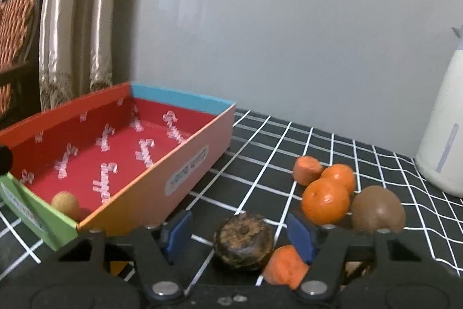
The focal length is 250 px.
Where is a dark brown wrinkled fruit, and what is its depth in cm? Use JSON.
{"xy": [243, 241], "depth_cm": 15.9}
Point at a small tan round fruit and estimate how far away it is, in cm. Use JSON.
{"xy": [65, 203], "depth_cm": 15.1}
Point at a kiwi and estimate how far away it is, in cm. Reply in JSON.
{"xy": [378, 210], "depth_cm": 18.3}
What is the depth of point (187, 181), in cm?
22.1
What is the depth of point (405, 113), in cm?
39.4
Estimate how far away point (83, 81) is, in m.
0.559
